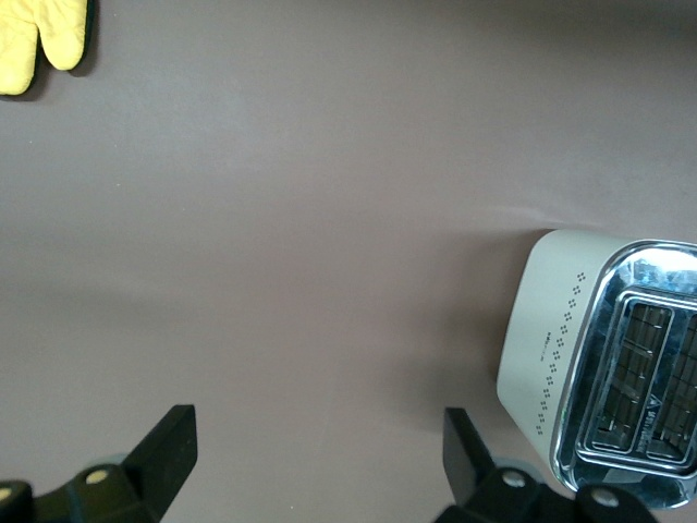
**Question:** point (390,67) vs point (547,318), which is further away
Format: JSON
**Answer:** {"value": "point (390,67)"}

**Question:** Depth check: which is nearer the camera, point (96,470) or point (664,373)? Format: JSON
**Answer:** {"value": "point (96,470)"}

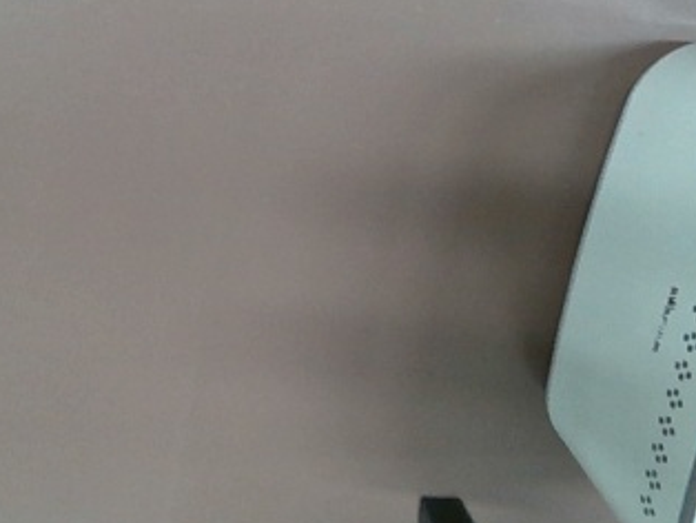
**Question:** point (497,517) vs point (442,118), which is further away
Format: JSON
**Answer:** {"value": "point (497,517)"}

